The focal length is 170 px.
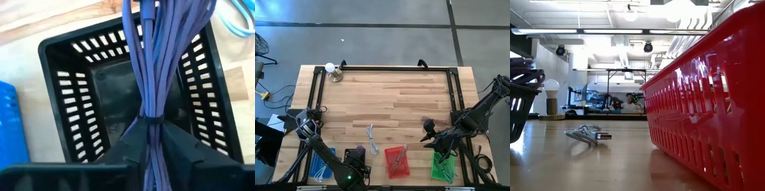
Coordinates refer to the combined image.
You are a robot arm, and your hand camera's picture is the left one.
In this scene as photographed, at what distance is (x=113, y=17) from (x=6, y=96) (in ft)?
0.413

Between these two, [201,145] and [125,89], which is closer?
[201,145]

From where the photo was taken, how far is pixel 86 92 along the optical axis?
0.524ft

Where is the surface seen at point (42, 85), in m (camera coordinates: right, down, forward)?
(-0.088, -0.010, 0.182)

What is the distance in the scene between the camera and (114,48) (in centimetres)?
14.5

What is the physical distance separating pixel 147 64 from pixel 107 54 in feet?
0.257

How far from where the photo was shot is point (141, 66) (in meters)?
0.085

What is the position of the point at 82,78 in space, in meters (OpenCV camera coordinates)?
(-0.041, -0.016, 0.159)

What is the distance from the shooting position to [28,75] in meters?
0.183

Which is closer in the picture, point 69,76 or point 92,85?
point 69,76

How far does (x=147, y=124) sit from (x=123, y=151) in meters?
0.030

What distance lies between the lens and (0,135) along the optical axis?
147 millimetres

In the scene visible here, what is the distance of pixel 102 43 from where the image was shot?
0.131 metres

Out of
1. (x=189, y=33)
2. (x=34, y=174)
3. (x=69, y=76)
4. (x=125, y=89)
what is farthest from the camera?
(x=125, y=89)

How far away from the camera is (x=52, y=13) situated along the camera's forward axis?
0.576 ft

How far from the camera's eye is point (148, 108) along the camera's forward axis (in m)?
0.088

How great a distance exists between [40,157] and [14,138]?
3.6 centimetres

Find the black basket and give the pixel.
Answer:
(61,101)
